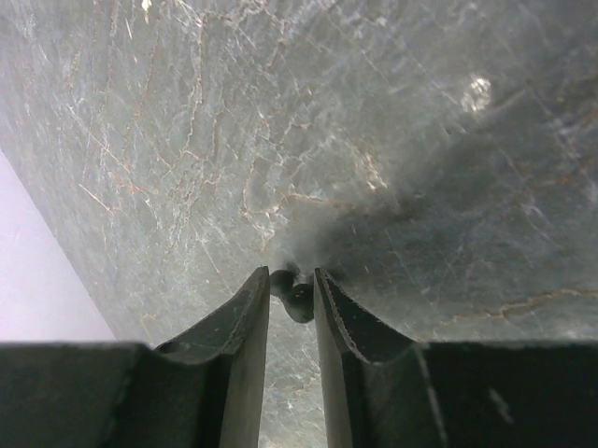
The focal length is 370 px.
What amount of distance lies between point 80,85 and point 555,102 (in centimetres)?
26.6

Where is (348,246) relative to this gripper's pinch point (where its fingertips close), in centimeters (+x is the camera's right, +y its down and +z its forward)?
(2.0, -1.3, -1.5)

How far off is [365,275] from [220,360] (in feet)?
0.270

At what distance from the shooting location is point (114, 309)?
527 millimetres

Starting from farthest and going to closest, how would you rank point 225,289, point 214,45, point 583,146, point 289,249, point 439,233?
point 225,289, point 289,249, point 214,45, point 439,233, point 583,146

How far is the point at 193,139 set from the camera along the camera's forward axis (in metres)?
0.174

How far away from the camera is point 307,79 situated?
0.113m

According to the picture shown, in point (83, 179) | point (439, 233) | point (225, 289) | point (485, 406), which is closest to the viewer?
point (485, 406)

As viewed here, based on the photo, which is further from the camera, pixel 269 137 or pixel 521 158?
pixel 269 137

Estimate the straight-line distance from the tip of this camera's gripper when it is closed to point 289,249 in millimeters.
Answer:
15

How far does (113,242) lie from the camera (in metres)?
0.363

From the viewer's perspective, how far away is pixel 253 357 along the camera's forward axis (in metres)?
0.094

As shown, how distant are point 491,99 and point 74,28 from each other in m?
0.231

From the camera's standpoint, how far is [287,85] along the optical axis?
119 millimetres

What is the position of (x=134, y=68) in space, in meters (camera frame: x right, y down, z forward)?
(-0.082, -0.079, 0.183)

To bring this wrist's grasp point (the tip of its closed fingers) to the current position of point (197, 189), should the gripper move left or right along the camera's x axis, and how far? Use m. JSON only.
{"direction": "left", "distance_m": 0.051}

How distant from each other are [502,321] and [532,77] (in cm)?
6.6

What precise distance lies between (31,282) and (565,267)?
0.792 metres

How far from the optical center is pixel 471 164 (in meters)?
0.090

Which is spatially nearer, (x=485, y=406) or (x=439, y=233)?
(x=485, y=406)

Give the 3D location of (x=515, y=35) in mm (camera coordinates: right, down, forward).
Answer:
(44, -38, 73)

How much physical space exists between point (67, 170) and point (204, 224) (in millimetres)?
242

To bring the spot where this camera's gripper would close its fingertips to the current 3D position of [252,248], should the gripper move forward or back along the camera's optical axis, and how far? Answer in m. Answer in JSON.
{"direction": "forward", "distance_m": 0.031}

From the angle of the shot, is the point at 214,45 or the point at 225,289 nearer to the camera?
the point at 214,45

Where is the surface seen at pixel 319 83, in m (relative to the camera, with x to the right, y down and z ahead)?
(0.007, -0.043, 0.110)

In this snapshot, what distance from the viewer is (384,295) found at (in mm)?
132

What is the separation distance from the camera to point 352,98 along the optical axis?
0.105 metres
